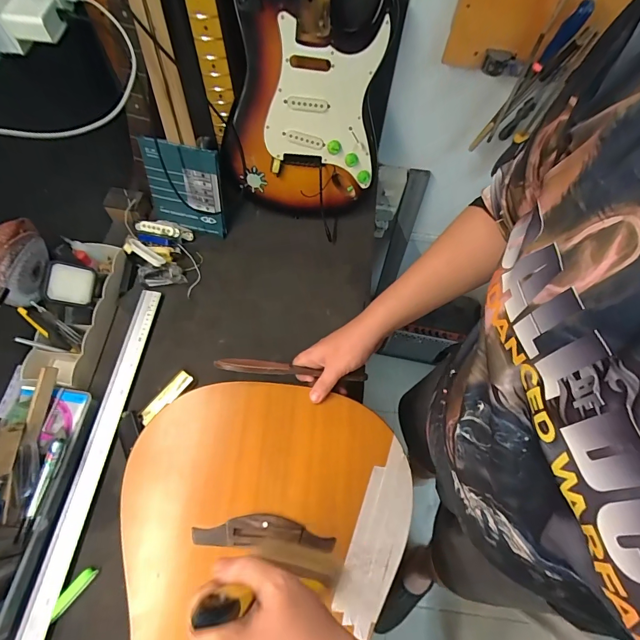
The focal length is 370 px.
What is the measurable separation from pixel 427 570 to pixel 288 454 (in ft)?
2.738

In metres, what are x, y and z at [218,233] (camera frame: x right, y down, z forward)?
(-0.216, -0.183, 0.782)

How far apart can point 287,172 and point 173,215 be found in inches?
10.08

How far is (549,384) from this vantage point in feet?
0.795

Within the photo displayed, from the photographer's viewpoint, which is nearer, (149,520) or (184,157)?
(149,520)

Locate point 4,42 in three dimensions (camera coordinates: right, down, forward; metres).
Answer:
(-0.416, -0.367, 0.487)

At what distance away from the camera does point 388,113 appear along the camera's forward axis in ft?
2.564

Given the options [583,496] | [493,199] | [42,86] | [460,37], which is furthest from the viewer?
[460,37]

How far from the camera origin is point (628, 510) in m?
0.194

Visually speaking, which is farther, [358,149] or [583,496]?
[358,149]

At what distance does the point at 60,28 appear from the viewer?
1.574ft

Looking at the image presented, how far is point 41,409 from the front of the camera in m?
0.577

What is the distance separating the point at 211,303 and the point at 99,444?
0.309 meters

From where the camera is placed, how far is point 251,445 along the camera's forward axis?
20.39 inches

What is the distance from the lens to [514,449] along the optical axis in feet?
0.938

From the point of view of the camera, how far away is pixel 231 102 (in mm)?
672

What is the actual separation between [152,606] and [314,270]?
592 mm

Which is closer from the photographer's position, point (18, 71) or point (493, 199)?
point (493, 199)

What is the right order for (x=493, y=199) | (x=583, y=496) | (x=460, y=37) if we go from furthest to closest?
(x=460, y=37), (x=493, y=199), (x=583, y=496)

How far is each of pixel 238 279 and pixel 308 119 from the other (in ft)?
1.082

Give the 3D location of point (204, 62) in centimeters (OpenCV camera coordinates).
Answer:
(-19.3, -42.9, 61.4)

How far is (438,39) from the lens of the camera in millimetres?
673

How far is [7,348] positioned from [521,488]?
0.719 m
